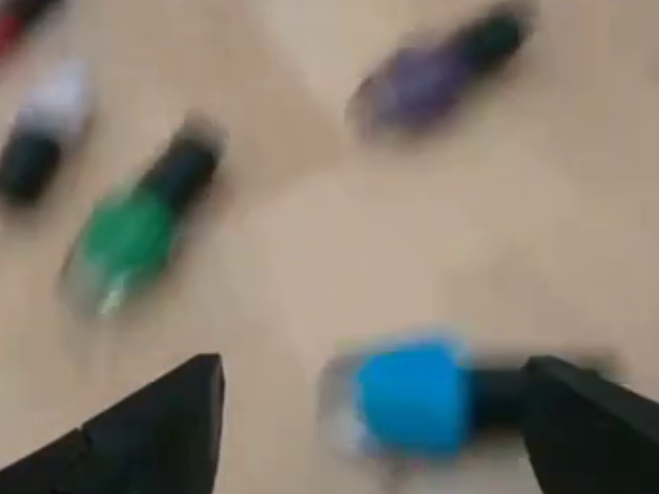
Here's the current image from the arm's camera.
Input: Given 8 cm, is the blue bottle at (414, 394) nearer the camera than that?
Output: No
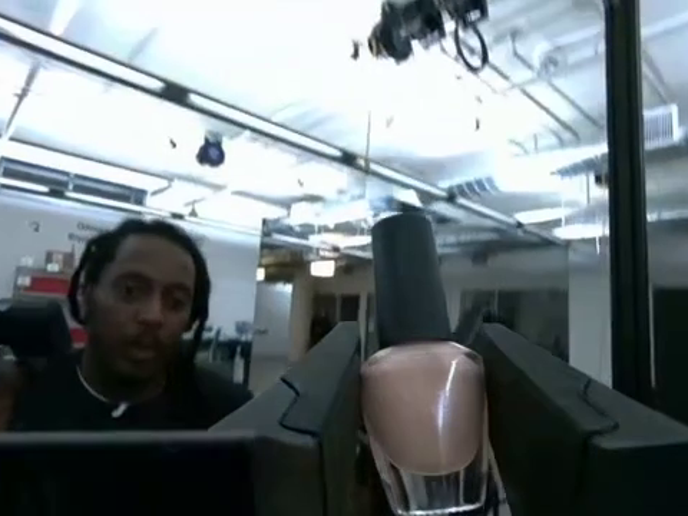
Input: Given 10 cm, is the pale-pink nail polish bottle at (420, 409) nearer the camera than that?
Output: Yes
